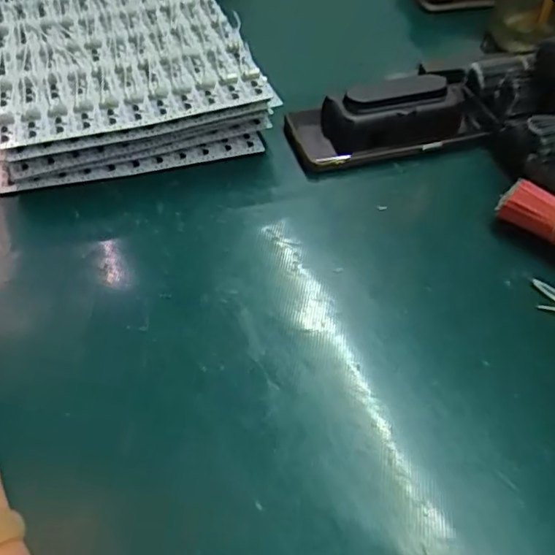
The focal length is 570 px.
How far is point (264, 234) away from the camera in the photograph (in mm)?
394

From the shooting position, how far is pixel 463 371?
1.043 ft

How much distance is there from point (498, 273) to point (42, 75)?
1.181ft

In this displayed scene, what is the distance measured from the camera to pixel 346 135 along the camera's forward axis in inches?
17.51

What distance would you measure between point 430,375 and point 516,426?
0.163 ft

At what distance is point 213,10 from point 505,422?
41.2cm

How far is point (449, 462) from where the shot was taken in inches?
11.30

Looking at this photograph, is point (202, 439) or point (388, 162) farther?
point (388, 162)

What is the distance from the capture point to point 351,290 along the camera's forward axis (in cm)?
35.4

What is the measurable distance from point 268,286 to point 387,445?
0.400 feet

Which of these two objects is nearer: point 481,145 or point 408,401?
point 408,401

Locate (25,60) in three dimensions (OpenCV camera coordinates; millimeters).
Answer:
(-203, -174, 462)

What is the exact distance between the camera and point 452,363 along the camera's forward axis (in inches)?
12.63

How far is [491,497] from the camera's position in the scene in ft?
0.900

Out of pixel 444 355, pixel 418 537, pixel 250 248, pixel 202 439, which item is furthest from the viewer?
pixel 250 248

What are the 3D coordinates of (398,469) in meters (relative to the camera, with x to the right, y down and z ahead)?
(0.060, 0.095, 0.284)

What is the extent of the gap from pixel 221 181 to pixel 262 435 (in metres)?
0.209

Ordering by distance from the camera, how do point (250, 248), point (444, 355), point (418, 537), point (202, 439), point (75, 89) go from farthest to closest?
point (75, 89) > point (250, 248) > point (444, 355) > point (202, 439) > point (418, 537)

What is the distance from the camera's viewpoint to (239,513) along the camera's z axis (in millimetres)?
267

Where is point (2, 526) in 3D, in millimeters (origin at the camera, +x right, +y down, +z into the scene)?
(-105, 95, 219)

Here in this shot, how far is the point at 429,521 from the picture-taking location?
26.7 cm

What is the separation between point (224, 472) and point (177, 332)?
9.1 centimetres

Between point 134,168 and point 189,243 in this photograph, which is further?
point 134,168
